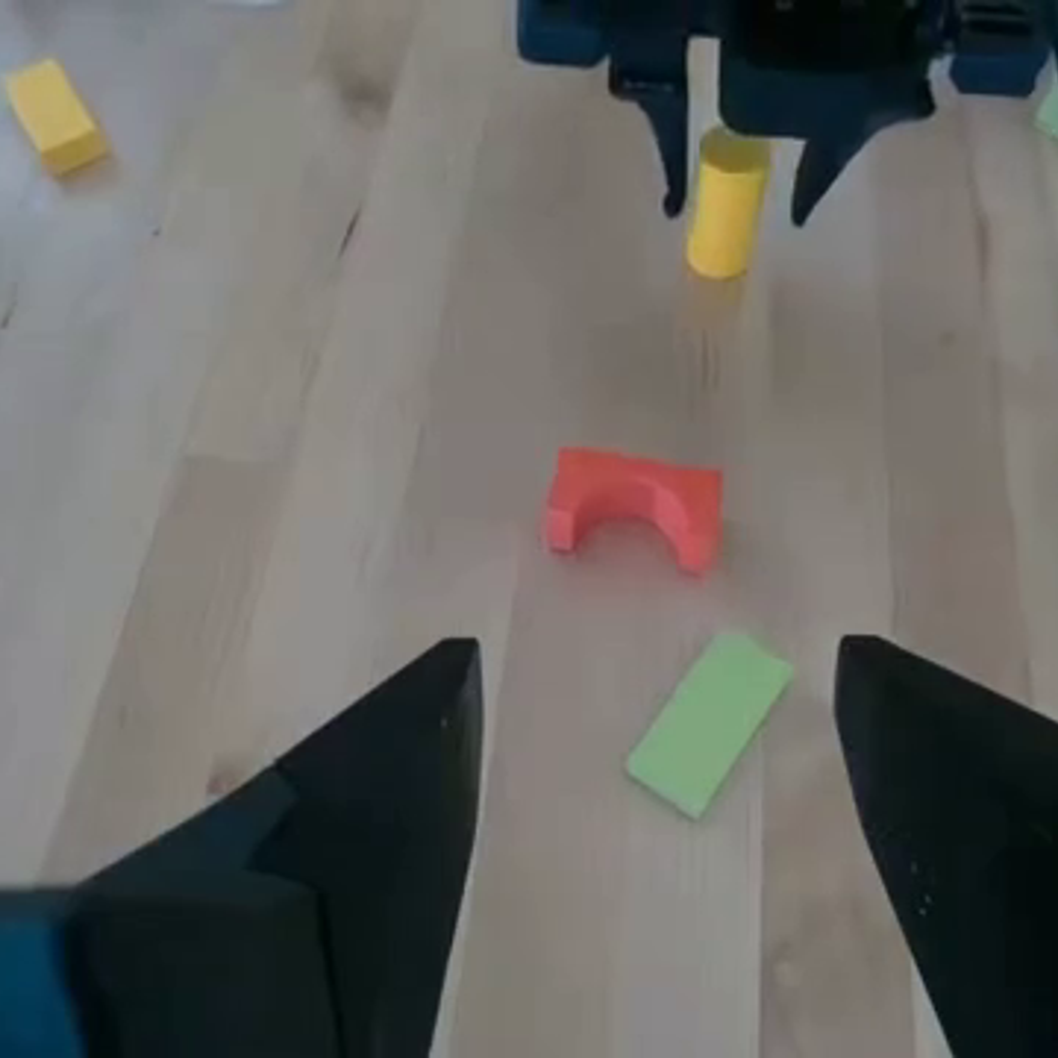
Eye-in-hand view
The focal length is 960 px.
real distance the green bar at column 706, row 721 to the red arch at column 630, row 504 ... 8.6 centimetres.
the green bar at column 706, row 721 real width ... 2.9 centimetres.
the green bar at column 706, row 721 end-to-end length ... 6.3 centimetres.
